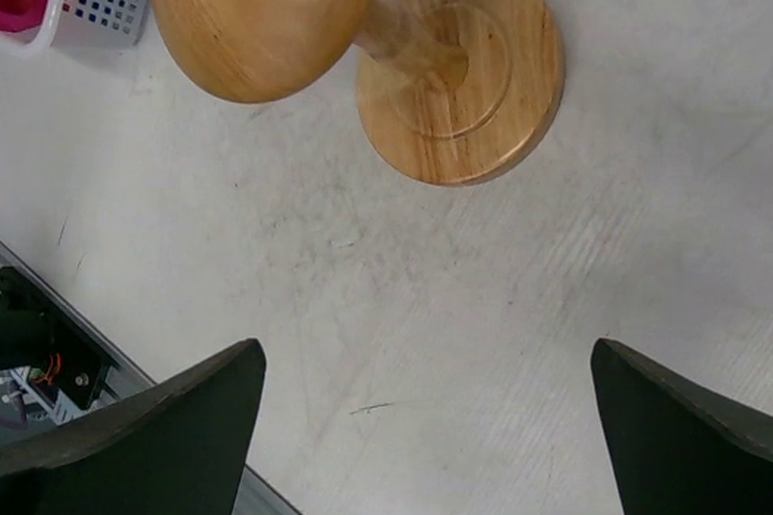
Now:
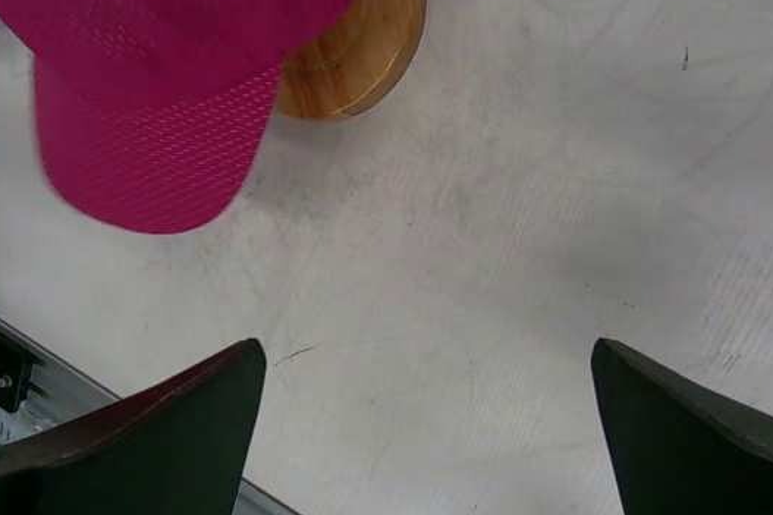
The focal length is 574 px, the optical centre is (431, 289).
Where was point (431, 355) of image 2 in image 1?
[513, 434]
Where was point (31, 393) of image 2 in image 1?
[103, 394]
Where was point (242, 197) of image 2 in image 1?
[343, 246]
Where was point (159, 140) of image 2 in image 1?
moved
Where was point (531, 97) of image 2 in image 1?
[655, 201]
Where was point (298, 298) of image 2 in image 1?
[385, 353]
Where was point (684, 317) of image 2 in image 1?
out of view
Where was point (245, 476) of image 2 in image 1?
[305, 513]
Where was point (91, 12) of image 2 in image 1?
moved
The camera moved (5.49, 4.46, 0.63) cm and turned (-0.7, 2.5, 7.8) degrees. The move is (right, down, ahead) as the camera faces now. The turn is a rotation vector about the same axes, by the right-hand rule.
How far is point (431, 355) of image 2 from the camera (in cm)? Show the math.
Match in image 1: (513, 434)
Lens distortion: small
With the camera's turn undone = (513, 434) rotated by (0.7, -2.5, -7.8) degrees = (506, 415)
Disparity in x = 506 - 431 = 75 px
Pixels from centre = 506 - 431 = 75 px
Depth = (focal length * move right - pixels from centre * move ahead) / disparity = (574 * 5.49 - 75 * 0.63) / 75 = (3151.26 - 47.25) / 75 = 3104.01 / 75 = 41.4 cm
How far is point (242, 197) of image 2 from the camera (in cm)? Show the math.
Match in image 1: (343, 246)
Lens distortion: small
With the camera's turn undone = (343, 246) rotated by (0.7, -2.5, -7.8) degrees = (312, 253)
Disparity in x = 312 - 242 = 70 px
Pixels from centre = 312 - 431 = -119 px
Depth = (focal length * move right - pixels from centre * move ahead) / disparity = (574 * 5.49 - (-119) * 0.63) / 70 = (3151.26 - (-74.97)) / 70 = 3226.23 / 70 = 46.1 cm
